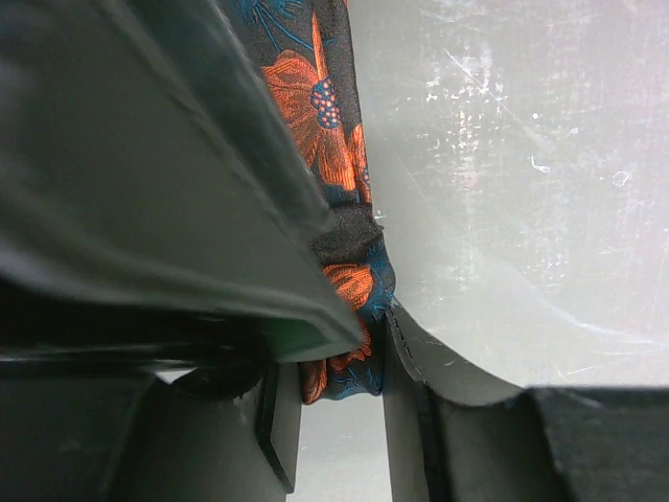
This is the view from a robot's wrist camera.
The spot at pixel column 590, row 189 has a depth from the camera of 136 millimeters.
The camera sees the spot at pixel column 482, row 296 at a depth of 152 millimeters.
Relative to the camera, the spot at pixel column 347, row 282 sits at a depth of 118 millimeters.
The actual distance between the spot at pixel column 540, row 144 and the spot at pixel column 590, row 359 is close to 92 millimeters.
Relative to the camera, the spot at pixel column 137, row 463 sits at a depth of 33 millimeters.
From the camera's viewpoint, the farther of the spot at pixel column 590, row 359 and the spot at pixel column 540, row 144 is the spot at pixel column 590, row 359.
From the viewpoint of this photo, the spot at pixel column 590, row 38 is 118 millimeters away.
The real-world distance between the spot at pixel column 590, row 38 and the spot at pixel column 590, row 189 is approximately 47 millimeters.
